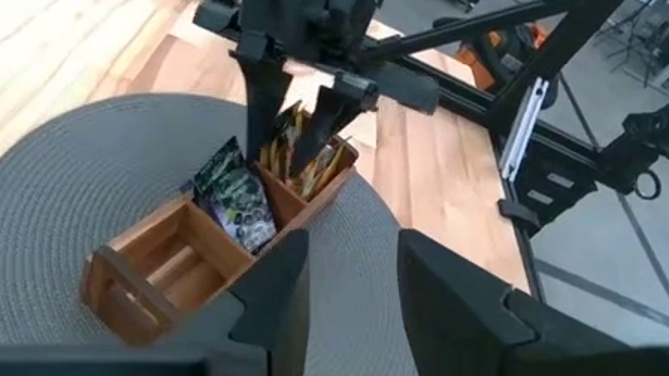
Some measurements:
(1) From the viewpoint of this shot, is the spot at (x=644, y=299) under 140 inches away? (yes/no)
Solution: yes
(2) From the viewpoint of this shot, is the spot at (x=8, y=305) under 30 inches away? (yes/no)
Solution: yes
(3) From the viewpoint of this shot, is the spot at (x=236, y=305) under 5.4 inches away? (yes/no)
Solution: yes
(4) From the viewpoint of this shot, is the spot at (x=578, y=79) under 90 inches away? (yes/no)
Solution: no
(5) From the viewpoint of this shot, is the spot at (x=44, y=209) under 6.8 inches away? (yes/no)
Solution: no
